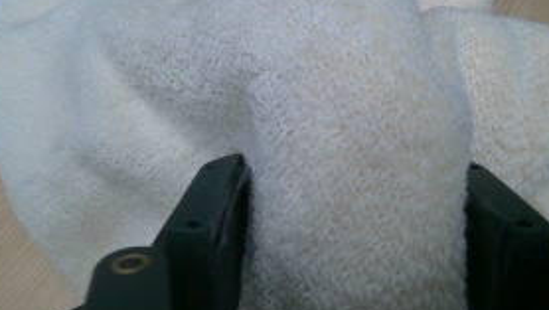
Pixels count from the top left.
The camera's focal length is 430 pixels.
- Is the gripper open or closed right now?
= Partly open, around the cloth
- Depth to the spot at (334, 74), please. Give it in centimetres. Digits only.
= 8.5
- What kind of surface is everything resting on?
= It looks like a light brown surface with a wood-like grain.
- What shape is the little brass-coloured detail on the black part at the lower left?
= A round ring
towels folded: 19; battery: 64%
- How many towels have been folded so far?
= 19 towels
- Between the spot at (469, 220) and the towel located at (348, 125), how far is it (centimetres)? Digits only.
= 3.0
